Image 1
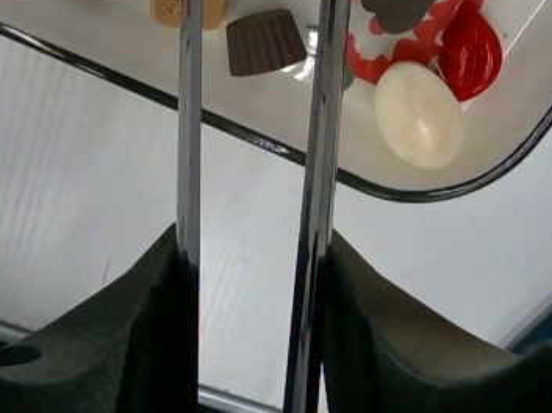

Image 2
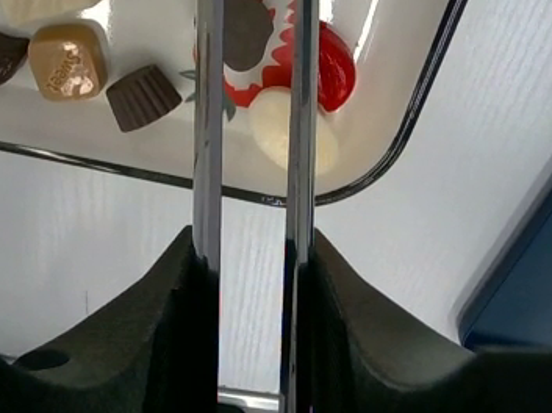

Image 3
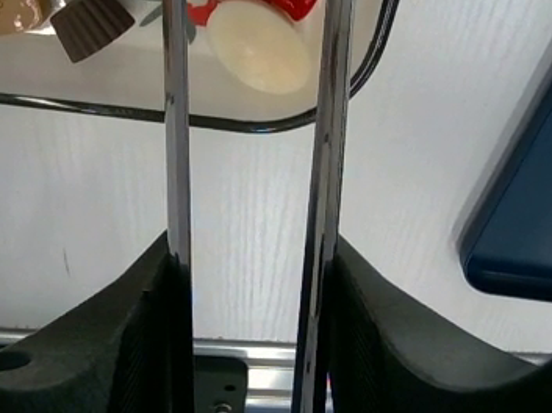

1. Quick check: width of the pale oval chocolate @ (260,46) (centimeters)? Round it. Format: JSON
{"answer_cm": 3}
